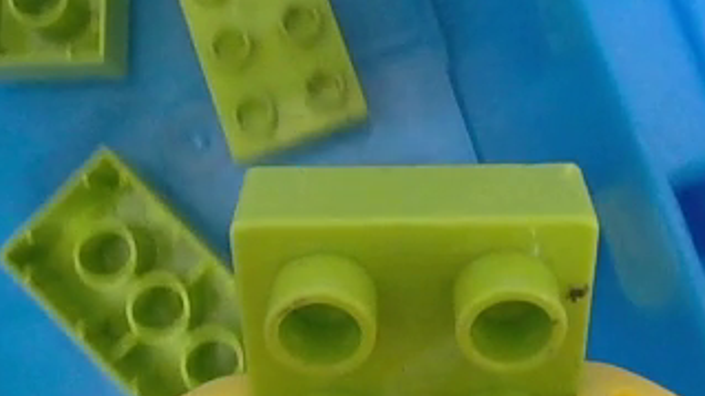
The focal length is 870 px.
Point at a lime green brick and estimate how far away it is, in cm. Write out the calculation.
Pixel: (140, 290)
Opposite edges: (84, 344), (193, 235)
Size in pixels = √((193 − 84)² + (344 − 235)²) = 154 px
Real size ≈ 3.1 cm
Distance from the camera = focal length × real size / size in pixels = 870 × 3.1 / 154 = 17.5 cm
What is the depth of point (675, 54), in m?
0.10
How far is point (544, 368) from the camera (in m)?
0.08
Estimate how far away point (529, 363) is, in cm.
7.5
